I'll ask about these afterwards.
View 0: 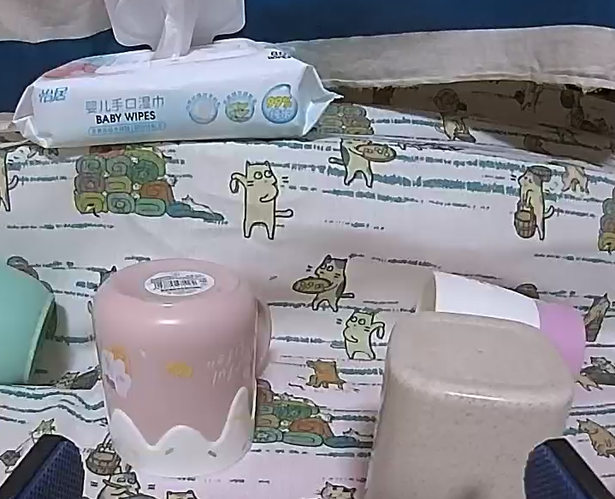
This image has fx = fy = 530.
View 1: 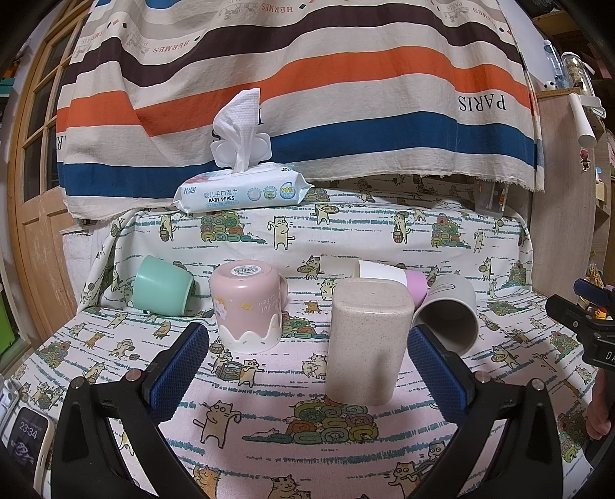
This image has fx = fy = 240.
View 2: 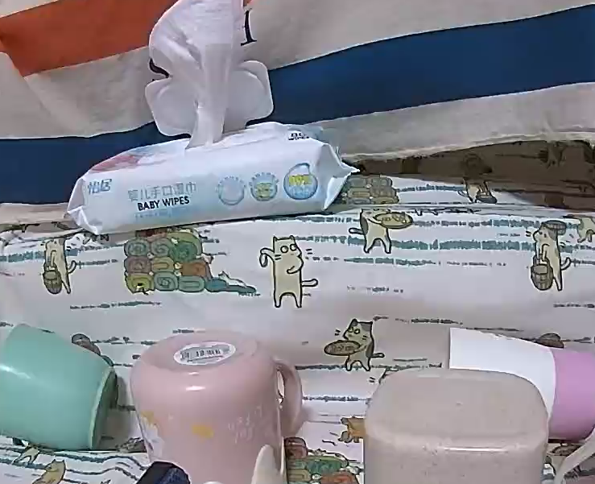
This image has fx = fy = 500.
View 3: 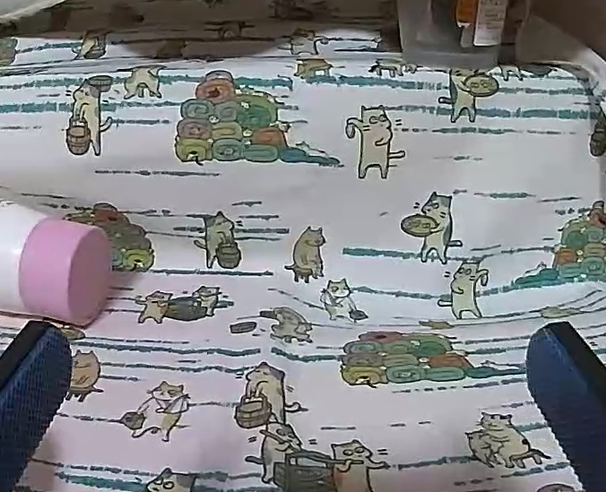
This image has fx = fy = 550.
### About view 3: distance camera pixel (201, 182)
Depth: 37.0 centimeters.

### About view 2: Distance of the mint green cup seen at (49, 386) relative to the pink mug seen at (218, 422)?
Roughly 17.9 centimeters.

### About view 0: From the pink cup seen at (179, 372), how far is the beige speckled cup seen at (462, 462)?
I'd say 13.0 centimeters.

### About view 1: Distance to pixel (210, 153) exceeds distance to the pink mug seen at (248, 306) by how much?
Around 14.8 centimeters, I think.

